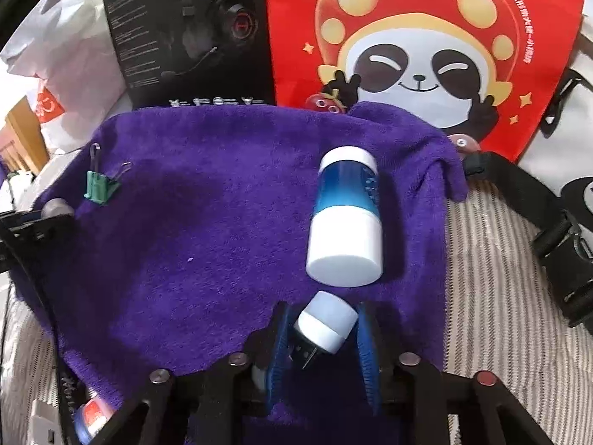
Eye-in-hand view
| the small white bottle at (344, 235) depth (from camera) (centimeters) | 11.3 |
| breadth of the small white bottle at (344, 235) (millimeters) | 32 |
